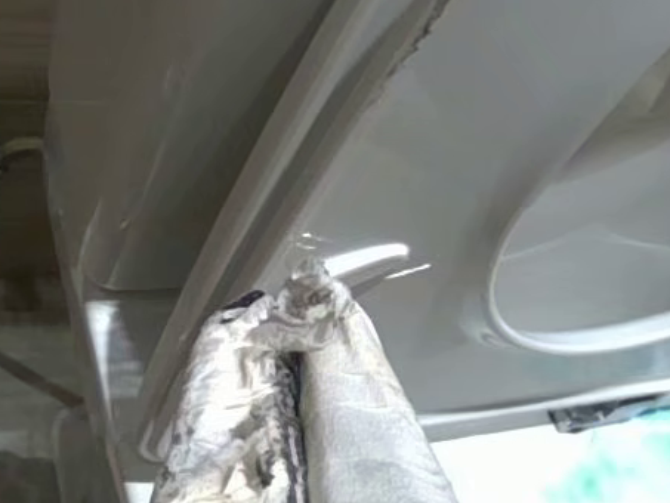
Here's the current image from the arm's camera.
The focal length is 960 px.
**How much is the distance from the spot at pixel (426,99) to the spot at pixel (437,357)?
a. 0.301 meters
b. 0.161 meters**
b

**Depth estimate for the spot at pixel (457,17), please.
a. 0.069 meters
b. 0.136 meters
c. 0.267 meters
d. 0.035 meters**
c

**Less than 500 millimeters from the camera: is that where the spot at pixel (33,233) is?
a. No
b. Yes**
a

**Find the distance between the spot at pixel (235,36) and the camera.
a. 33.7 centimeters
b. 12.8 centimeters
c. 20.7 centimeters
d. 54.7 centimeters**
a

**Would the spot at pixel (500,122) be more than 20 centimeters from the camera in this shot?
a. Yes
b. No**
a

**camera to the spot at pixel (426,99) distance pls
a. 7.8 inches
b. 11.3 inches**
b

